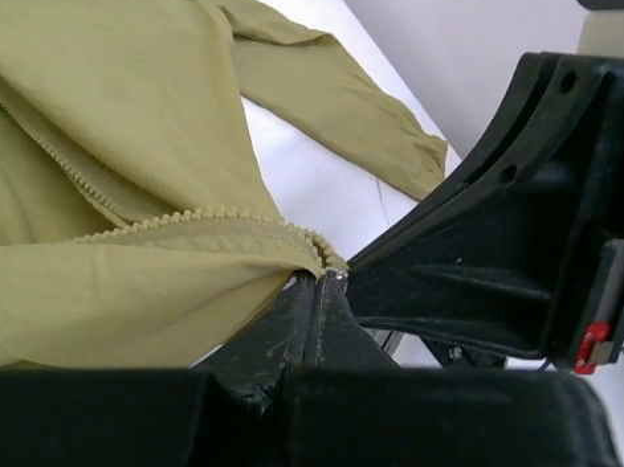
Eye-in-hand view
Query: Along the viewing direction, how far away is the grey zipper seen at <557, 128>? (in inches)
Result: Not in frame.
